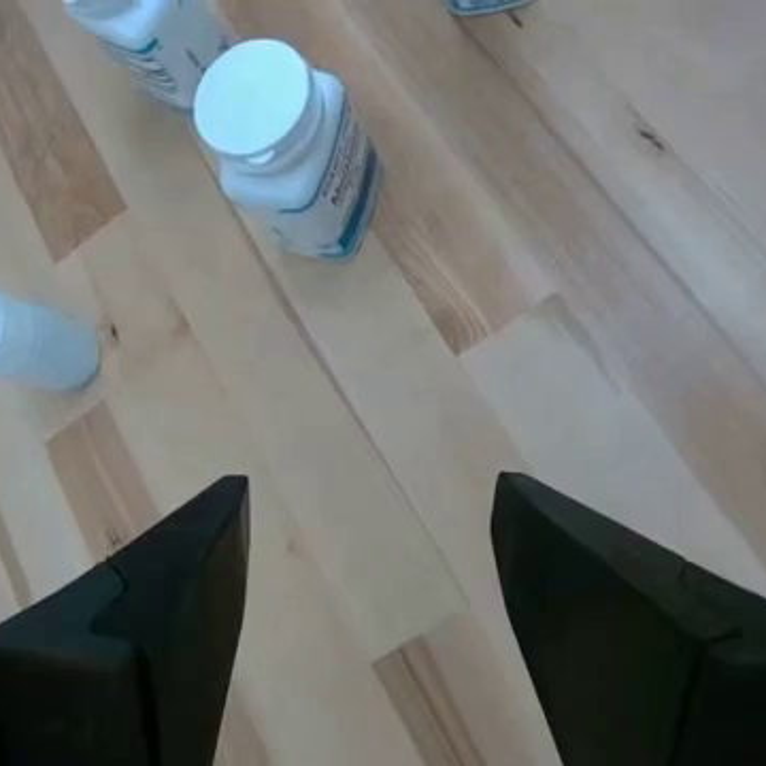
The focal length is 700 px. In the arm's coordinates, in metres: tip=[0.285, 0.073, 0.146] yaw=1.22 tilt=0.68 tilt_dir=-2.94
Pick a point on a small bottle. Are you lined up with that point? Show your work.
Small bottle: pixel (279, 126)
Going straight down, the gripper lands at: (509, 525)
Offset right in the picture ~ -0.049 m
Offset up in the picture ~ 0.117 m
Picture right, in the arm's axes = (cos(yaw), sin(yaw)) = (cos(1.22), sin(1.22)) = (0.344, 0.939)
Picture up, in the arm's axes = (-sin(yaw), cos(yaw)) = (-0.939, 0.344)
Move = offset right * picture right + offset up * picture up = -0.049 * (0.344, 0.939) + 0.117 * (-0.939, 0.344) = (-0.127, -0.006) m
Target = tip + move = (0.285, 0.073) + (-0.127, -0.006) = (0.158, 0.067) m
Distance to move = sqrt((-0.127)**2 + (-0.006)**2) = 0.127 m
Lined up (within 0.02 m)? 0.127 >= 0.02, so no
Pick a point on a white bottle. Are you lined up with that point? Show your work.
White bottle: pixel (164, 39)
Going straight down, the gripper lands at: (509, 525)
Offset right in the picture ~ -0.113 m
Offset up in the picture ~ 0.187 m
Picture right, in the arm's axes = (cos(yaw), sin(yaw)) = (cos(1.22), sin(1.22)) = (0.344, 0.939)
Picture up, in the arm's axes = (-sin(yaw), cos(yaw)) = (-0.939, 0.344)
Move = offset right * picture right + offset up * picture up = -0.113 * (0.344, 0.939) + 0.187 * (-0.939, 0.344) = (-0.214, -0.042) m
Target = tip + move = (0.285, 0.073) + (-0.214, -0.042) = (0.071, 0.031) m
Distance to move = sqrt((-0.214)**2 + (-0.042)**2) = 0.218 m
Lined up (within 0.02 m)? 0.218 >= 0.02, so no
